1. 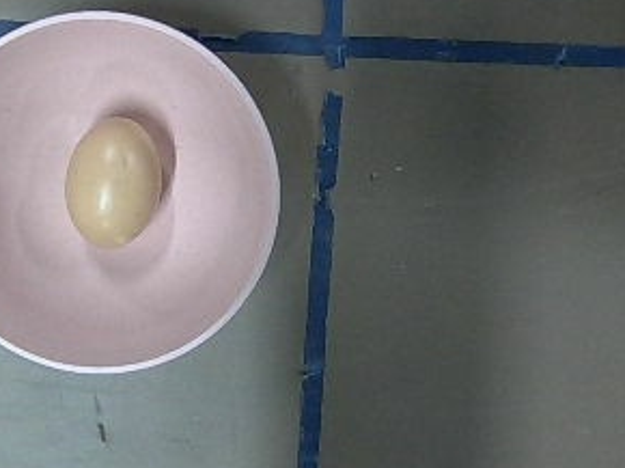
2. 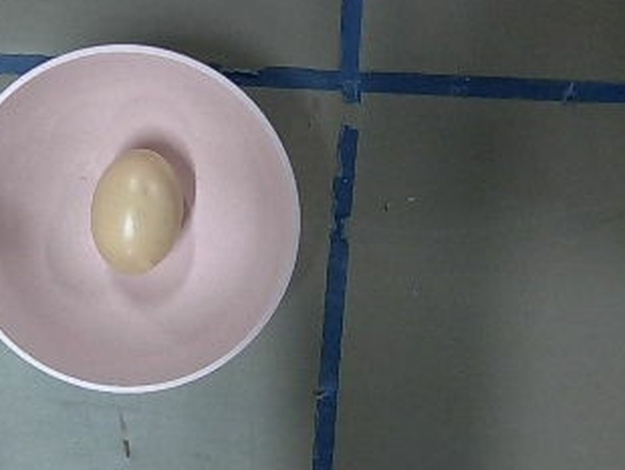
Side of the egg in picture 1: left.
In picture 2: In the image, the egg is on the left.
